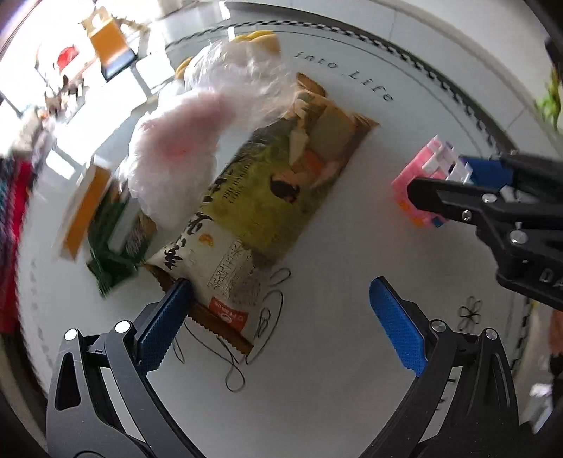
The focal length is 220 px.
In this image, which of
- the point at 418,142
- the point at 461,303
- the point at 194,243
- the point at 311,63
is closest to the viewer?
the point at 194,243

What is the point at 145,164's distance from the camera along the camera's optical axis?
9.2cm

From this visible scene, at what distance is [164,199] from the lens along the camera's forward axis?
100mm

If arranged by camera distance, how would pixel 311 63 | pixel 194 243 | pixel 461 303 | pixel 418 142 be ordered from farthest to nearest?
pixel 311 63
pixel 418 142
pixel 461 303
pixel 194 243

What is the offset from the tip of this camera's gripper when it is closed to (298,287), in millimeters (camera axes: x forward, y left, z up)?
(5, -11, -5)

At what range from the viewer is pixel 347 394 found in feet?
0.362

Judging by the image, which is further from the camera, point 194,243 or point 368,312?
point 368,312

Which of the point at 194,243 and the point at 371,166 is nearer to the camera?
the point at 194,243

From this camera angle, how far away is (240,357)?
12.3cm

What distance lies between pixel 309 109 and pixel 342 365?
16.1 cm

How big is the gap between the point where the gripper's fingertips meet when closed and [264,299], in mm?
18

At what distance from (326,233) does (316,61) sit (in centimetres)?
21.4

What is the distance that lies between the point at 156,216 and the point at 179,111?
5.7 centimetres

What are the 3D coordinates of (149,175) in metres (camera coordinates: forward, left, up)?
(0.094, 0.068, 0.025)

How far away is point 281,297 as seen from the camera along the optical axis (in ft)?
0.441

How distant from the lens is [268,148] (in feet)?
0.350

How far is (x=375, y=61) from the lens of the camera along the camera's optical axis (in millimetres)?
208

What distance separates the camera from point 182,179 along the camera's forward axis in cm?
10.2

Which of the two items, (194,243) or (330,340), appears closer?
(194,243)

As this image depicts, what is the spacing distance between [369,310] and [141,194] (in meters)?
0.153

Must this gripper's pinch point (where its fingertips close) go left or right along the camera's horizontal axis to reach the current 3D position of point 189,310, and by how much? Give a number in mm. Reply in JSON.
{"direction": "left", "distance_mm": 46}

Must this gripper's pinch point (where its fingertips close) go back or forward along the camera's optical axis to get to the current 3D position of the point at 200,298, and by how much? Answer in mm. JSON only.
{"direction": "back", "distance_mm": 33}

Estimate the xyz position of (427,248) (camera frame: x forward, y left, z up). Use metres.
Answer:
(0.137, -0.108, -0.017)

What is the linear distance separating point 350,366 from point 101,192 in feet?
0.657

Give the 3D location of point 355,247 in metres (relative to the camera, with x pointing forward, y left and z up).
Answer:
(0.141, -0.049, -0.015)

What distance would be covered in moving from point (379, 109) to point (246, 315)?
0.211 meters

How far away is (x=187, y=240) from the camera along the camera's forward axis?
0.317ft
